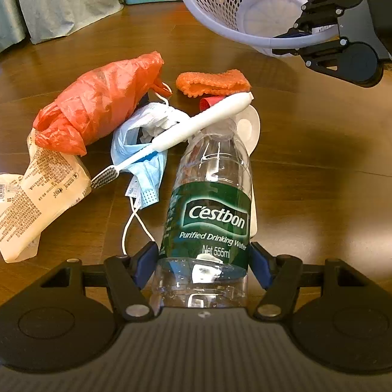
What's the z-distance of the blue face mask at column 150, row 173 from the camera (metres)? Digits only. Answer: 0.197
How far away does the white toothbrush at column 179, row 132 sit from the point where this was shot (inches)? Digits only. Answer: 7.8
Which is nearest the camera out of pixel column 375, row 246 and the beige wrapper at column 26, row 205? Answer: beige wrapper at column 26, row 205
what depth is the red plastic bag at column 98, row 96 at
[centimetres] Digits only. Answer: 18.3
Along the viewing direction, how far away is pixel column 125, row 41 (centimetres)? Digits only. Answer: 41.5
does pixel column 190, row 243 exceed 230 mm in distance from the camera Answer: no
